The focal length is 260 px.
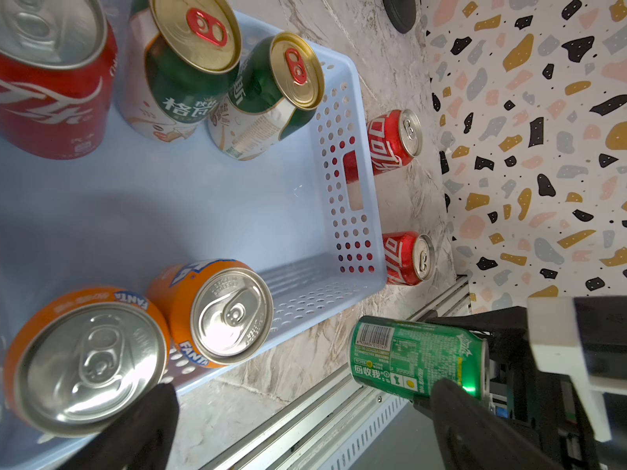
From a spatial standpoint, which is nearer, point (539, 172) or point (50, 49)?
point (50, 49)

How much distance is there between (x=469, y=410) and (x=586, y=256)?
0.708 meters

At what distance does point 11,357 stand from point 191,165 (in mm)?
188

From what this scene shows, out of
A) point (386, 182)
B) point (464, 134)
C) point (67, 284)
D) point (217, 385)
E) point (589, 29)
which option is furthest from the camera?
point (464, 134)

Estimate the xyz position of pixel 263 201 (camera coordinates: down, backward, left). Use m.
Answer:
(-0.035, -0.306, 0.059)

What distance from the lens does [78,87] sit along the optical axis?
0.123 meters

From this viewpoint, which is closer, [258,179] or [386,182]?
[258,179]

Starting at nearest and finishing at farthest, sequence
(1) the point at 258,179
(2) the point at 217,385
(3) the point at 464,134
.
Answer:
1. (2) the point at 217,385
2. (1) the point at 258,179
3. (3) the point at 464,134

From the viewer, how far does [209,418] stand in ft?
0.818

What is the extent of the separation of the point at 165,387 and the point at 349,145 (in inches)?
11.39

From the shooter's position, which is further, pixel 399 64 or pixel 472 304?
pixel 472 304

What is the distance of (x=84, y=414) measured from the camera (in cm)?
10.7

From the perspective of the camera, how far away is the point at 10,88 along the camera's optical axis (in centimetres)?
11.2

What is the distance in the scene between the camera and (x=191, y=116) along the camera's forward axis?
195mm

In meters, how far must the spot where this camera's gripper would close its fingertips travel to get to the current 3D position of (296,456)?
0.299

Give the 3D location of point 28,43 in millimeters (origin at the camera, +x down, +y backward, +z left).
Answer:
(-74, -107, 117)

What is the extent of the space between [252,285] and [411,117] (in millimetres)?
278

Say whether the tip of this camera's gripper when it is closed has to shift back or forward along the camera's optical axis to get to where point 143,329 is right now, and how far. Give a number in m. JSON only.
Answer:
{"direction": "forward", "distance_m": 0.031}

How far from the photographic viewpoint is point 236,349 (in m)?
0.155

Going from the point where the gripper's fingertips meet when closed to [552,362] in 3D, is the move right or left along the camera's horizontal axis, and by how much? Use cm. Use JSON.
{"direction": "right", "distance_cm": 13.1}

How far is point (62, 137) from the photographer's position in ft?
0.519

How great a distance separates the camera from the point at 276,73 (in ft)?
0.625

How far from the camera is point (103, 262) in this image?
202mm

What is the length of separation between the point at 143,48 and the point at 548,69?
73.8 cm

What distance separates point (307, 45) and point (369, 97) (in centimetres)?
29.3

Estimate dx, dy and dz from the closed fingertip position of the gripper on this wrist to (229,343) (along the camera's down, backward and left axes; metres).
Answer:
(0.007, -0.059, 0.046)

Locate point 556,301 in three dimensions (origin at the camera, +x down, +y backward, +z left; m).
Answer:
(0.036, -0.155, -0.139)
